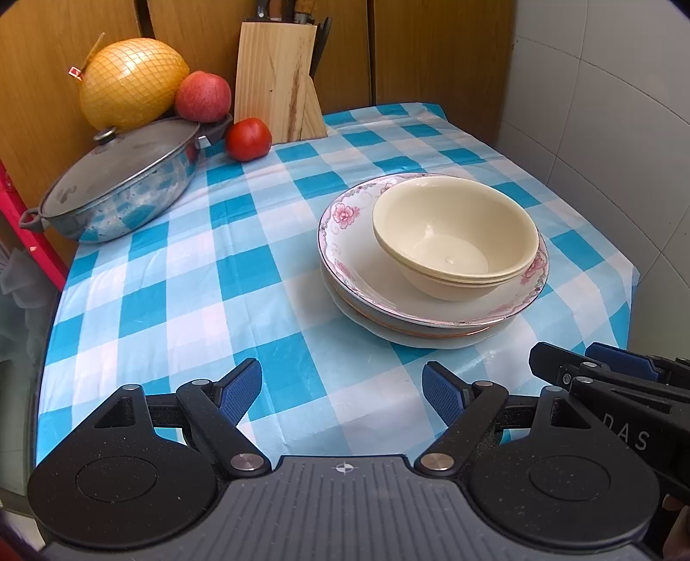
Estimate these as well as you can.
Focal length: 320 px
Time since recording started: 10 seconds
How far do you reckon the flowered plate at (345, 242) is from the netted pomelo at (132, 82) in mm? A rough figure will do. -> ~352 millimeters
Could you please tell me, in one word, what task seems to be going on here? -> Stacking
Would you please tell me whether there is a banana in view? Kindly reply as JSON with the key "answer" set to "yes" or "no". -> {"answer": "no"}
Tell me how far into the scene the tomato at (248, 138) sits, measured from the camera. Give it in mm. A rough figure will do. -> I'd estimate 410 millimeters.
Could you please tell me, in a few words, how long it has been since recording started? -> 10 seconds
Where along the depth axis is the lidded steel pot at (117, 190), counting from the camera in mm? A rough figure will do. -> Close to 276 millimeters.
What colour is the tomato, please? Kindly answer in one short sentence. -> The tomato is red.
